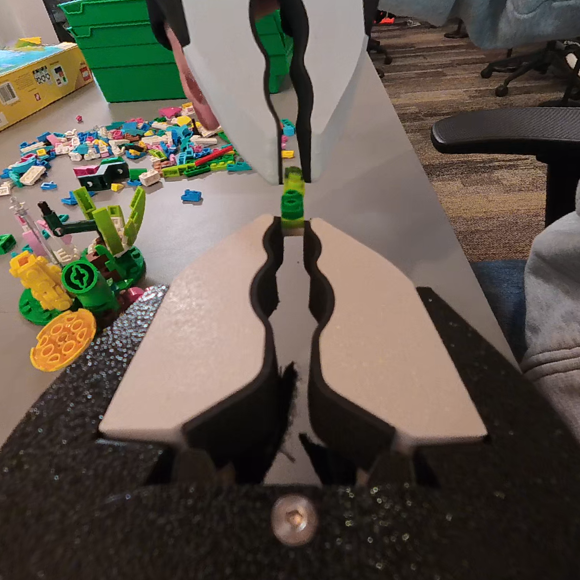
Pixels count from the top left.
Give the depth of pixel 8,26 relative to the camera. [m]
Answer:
3.348 m
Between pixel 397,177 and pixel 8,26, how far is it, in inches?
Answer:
185.0 in
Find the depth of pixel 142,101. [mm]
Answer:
545 mm
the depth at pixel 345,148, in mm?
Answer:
376 mm
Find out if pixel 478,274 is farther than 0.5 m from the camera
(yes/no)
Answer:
no
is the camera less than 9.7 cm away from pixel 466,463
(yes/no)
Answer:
yes
